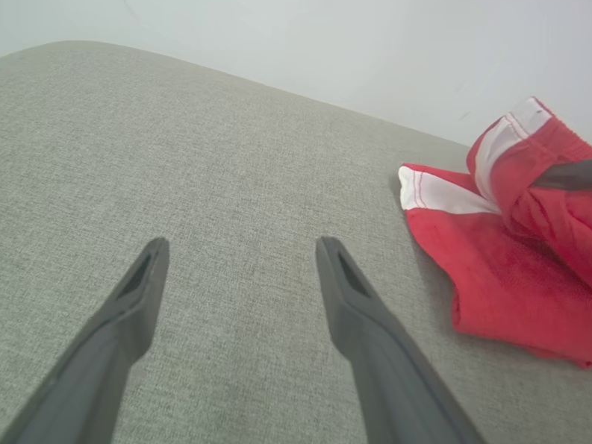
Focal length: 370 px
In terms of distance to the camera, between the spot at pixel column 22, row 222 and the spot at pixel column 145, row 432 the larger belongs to the spot at pixel column 22, row 222.
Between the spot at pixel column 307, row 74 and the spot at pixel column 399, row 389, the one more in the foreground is the spot at pixel column 399, row 389.
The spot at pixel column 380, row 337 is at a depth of 7.7 cm.
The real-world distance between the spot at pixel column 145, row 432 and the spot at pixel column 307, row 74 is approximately 59.2 cm.
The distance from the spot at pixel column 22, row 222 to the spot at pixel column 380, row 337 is 19.6 cm.
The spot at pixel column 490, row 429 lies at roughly 18.1 cm from the camera.
